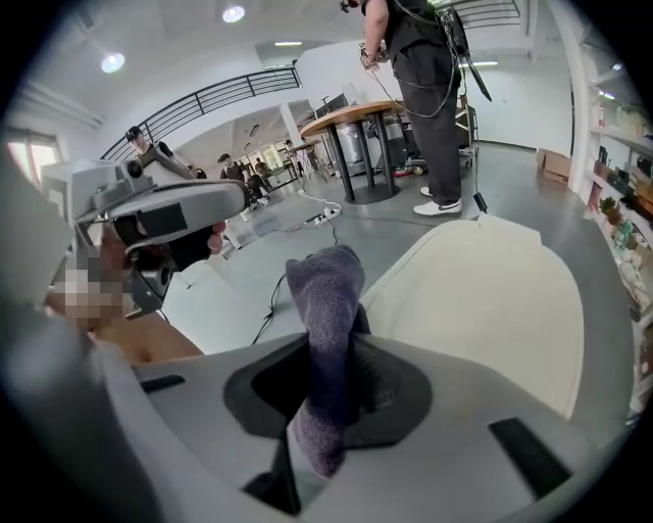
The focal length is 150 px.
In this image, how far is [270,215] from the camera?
2.11 m

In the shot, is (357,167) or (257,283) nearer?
(257,283)

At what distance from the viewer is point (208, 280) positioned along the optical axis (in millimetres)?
1220

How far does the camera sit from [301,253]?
1019mm

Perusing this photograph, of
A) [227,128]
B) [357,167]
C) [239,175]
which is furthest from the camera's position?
[227,128]

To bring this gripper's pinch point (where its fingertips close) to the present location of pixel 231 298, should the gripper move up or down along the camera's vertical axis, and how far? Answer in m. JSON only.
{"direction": "down", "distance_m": 0.226}

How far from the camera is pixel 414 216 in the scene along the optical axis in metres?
0.93

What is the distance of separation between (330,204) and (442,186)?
3.579 feet

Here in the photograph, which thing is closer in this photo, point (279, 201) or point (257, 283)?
point (257, 283)

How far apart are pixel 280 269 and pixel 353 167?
2.03 metres

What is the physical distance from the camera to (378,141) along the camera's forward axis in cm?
154.5

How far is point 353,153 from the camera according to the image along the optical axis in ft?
6.67

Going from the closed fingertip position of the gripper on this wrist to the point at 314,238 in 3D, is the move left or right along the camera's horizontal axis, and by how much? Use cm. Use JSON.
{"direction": "left", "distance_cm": 8.8}

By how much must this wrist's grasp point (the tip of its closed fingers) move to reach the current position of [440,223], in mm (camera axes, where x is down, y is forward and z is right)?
(-253, 690, 684)

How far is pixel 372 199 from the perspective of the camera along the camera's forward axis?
133.4 cm

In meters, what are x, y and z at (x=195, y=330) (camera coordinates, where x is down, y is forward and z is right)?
(0.478, 0.755, -0.854)

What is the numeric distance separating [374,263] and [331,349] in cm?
69.7

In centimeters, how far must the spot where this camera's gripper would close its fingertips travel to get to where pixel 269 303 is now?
72.9

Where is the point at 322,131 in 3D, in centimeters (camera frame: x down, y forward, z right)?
(-121.6, 125.4, -4.7)

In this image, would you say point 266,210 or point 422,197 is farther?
point 266,210

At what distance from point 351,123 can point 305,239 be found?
1225mm

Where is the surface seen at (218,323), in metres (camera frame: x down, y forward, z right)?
(0.391, 0.750, -0.637)

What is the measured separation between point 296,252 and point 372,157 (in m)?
1.66

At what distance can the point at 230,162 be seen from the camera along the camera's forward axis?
92.04 inches

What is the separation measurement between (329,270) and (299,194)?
2721 millimetres

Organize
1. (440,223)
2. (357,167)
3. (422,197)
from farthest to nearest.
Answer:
1. (357,167)
2. (422,197)
3. (440,223)

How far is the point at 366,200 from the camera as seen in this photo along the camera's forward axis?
135.9cm
